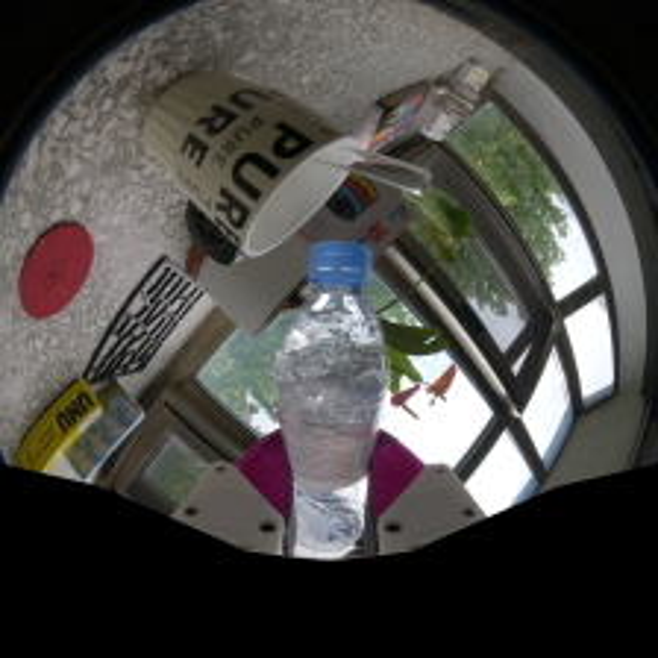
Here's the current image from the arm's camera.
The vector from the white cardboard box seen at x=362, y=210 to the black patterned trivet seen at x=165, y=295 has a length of 0.360 m.
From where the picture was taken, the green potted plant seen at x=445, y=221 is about 0.432 m away.
